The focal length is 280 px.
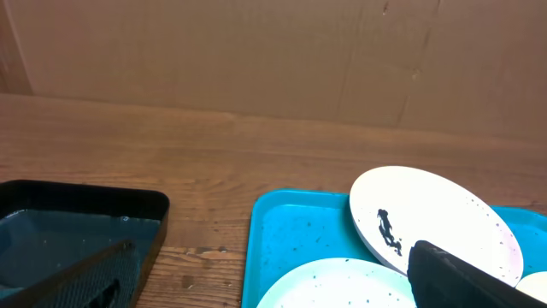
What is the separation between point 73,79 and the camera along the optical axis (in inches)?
22.52

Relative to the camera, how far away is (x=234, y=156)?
1.499 feet

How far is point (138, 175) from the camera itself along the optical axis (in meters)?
0.390

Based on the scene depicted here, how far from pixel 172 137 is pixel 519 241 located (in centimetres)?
52.9

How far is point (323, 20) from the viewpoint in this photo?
0.525 m

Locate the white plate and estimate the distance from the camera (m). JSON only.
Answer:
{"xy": [444, 215], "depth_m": 0.354}

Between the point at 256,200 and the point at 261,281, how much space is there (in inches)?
3.96

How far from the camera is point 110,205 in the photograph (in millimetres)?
305

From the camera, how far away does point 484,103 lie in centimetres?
62.0

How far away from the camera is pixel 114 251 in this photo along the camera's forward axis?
0.081 m

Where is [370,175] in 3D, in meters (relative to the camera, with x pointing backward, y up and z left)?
(-0.375, -0.029, -0.130)

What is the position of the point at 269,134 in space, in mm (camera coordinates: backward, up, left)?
(-540, 39, 9)

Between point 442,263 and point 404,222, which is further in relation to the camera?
point 404,222

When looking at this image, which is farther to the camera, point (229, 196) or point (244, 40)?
point (244, 40)

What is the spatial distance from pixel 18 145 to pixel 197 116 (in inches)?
11.39

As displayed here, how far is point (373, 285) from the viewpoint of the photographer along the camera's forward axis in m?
0.264

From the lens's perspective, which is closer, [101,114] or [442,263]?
[442,263]

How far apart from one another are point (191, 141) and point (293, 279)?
0.317 meters
